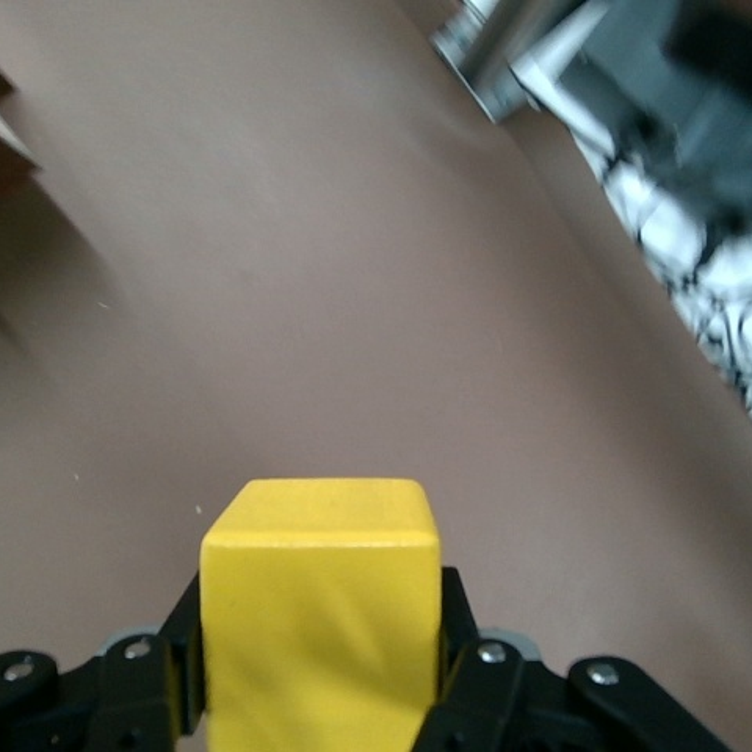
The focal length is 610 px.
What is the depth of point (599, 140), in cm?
50.8
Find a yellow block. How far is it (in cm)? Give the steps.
Location: (318, 571)
Endpoints: (202, 615), (439, 615)
Size in the image = 439 - 202 = 237 px
Actual size ≈ 5.0 cm
Distance from the camera = focal length · actual size / size in the image = 610 · 5.0 / 237 = 12.9 cm
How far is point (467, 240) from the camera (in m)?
0.55
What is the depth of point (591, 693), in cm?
10.3
